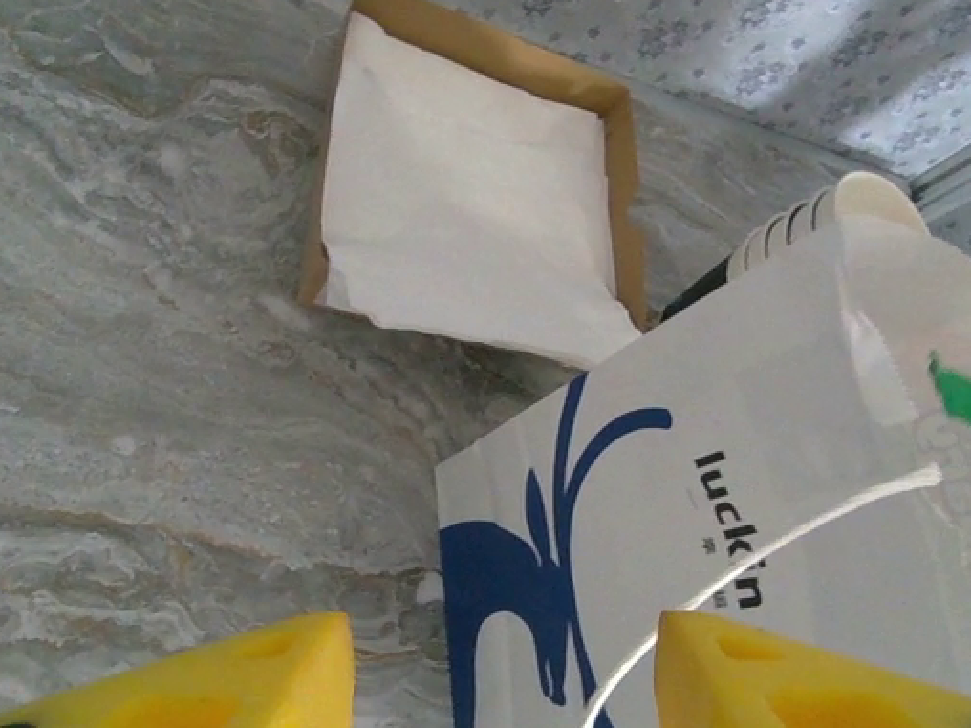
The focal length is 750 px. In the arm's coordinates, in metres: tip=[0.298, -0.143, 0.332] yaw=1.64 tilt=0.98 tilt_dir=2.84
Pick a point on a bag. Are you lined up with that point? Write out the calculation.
Bag: at (771, 545)
Going straight down, the gripper lands at: (182, 702)
Offset right in the picture ≈ 0.128 m
Offset up in the picture ≈ 0.040 m
Picture right, in the arm's axes = (cos(yaw), sin(yaw)) = (cos(1.64), sin(1.64)) = (-0.069, 0.998)
Picture up, in the arm's axes = (-sin(yaw), cos(yaw)) = (-0.998, -0.069)
Move = offset right × picture right + offset up × picture up = 0.128 × (-0.069, 0.998) + 0.040 × (-0.998, -0.069) = (-0.049, 0.125) m
Target = tip + move = (0.298, -0.143) + (-0.049, 0.125) = (0.249, -0.018) m
Length of the move = √((-0.049)² + 0.125²) = 0.134 m
Lined up (within 0.02 m)? 0.134 ≥ 0.02, so no
